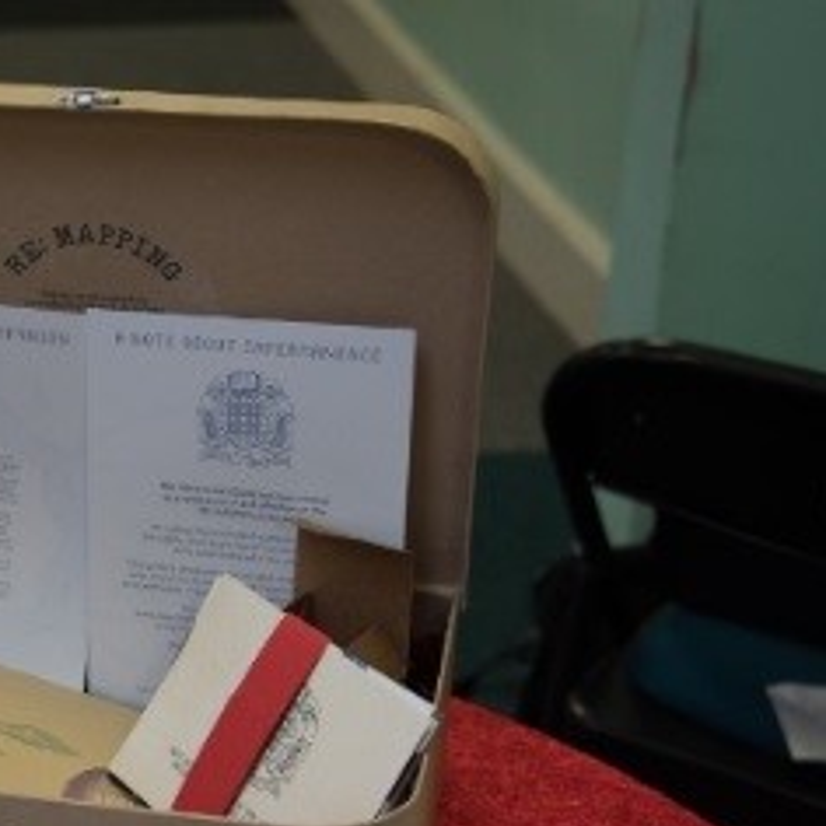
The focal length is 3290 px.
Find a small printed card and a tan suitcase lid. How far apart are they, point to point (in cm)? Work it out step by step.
Small printed card: pixel (271, 722), depth: about 137.9 cm
Tan suitcase lid: pixel (78, 208), depth: about 144.7 cm
Gap across the image: about 23.7 cm
Depth gap = 144.7 - 137.9 = 6.8 cm
Distance = sqrt(gap across the image^2 + depth gap^2) = sqrt(23.7^2 + 6.8^2) = 24.7 cm
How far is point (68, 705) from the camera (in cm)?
149.4
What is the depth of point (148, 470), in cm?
146.7
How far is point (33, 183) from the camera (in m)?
1.449
